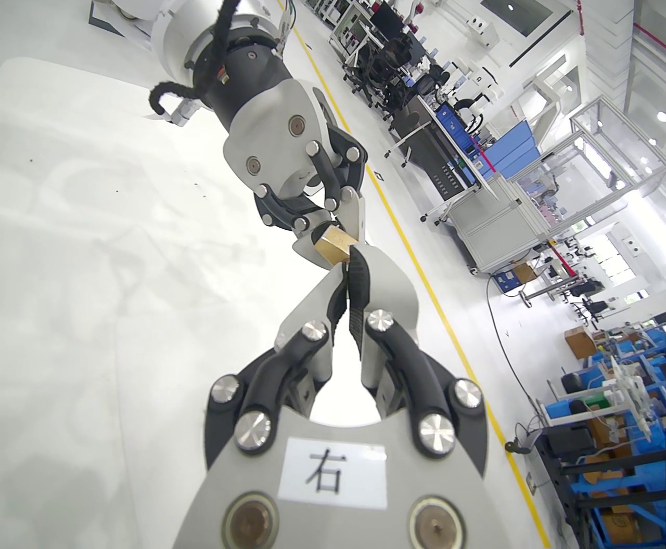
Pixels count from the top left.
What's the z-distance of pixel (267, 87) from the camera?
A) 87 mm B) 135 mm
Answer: B
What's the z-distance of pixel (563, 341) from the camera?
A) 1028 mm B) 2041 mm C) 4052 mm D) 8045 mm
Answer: C
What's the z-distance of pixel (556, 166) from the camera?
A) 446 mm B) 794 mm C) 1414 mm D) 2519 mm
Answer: D
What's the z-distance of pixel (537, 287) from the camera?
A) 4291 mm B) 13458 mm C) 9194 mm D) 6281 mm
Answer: A
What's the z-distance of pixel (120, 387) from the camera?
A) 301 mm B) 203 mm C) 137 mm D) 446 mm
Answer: B
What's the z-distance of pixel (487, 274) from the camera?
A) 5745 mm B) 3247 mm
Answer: B
